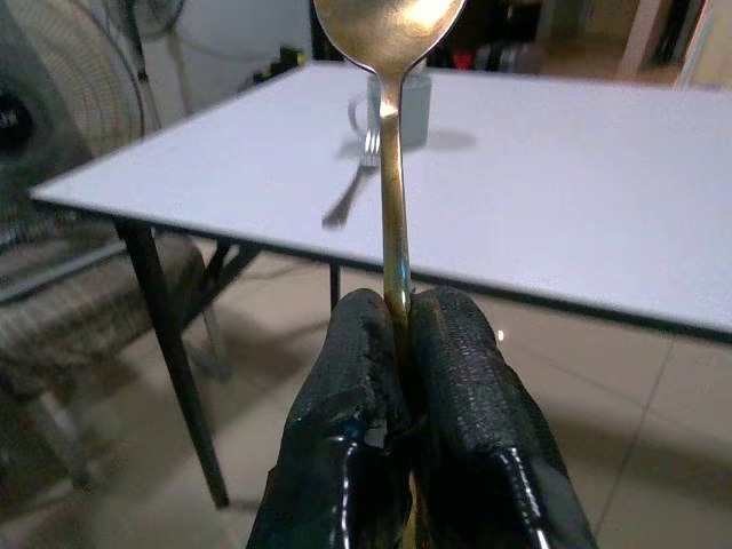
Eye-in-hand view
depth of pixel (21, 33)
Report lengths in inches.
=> Approx. 26.4 in.
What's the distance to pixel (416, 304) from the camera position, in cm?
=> Approx. 8.9 cm.
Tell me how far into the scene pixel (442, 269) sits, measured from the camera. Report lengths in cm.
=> Approx. 34.4 cm.
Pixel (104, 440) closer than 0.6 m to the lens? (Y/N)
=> N.
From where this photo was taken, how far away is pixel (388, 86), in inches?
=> Approx. 4.7 in.
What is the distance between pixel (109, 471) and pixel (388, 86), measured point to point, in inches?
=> Approx. 40.4 in.
